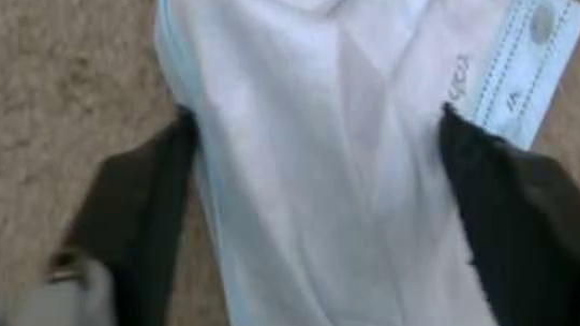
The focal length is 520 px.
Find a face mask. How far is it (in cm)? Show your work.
Location: (330, 10)
Opposite edges: (200, 159), (565, 62)
Size in the image = sqrt((565 - 200)^2 + (159 - 62)^2) = 378 px
Actual size ≈ 9.6 cm
Distance from the camera = focal length * actual size / size in the image = 520 * 9.6 / 378 = 13.2 cm
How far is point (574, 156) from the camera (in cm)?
13.4
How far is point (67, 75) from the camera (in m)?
0.128
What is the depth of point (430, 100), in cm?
13.0
